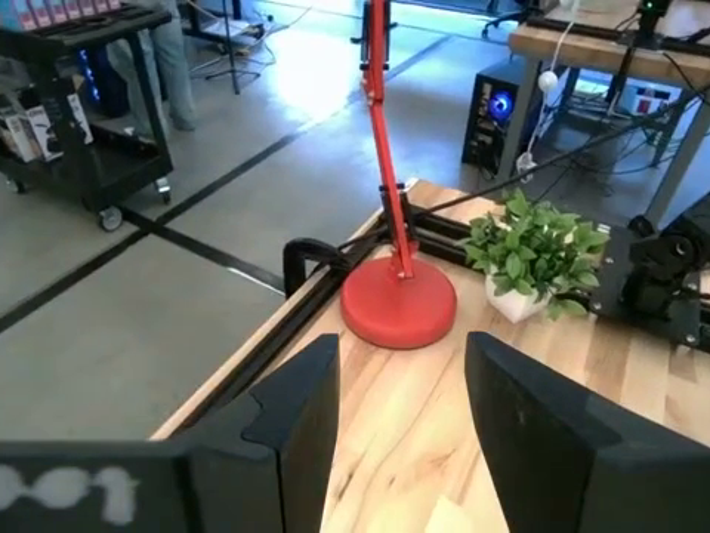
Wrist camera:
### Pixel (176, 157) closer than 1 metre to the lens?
No

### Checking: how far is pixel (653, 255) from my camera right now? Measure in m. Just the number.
0.55

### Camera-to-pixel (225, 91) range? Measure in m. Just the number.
3.52

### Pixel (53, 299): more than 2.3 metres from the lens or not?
No

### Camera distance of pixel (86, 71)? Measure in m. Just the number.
2.92

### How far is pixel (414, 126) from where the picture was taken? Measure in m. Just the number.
3.10

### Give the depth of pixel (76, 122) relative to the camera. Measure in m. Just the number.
1.87

